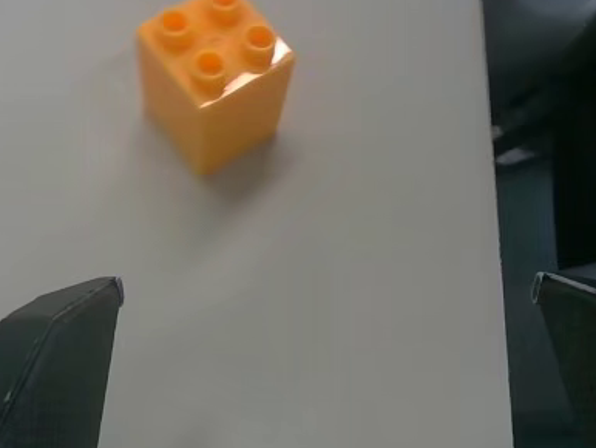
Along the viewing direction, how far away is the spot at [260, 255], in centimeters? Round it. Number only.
17
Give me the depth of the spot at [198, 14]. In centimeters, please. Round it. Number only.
16
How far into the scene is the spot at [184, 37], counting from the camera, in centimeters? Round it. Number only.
15
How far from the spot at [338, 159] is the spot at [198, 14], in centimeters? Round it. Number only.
6
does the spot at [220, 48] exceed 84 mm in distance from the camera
Yes
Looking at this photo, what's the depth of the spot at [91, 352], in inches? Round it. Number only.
3
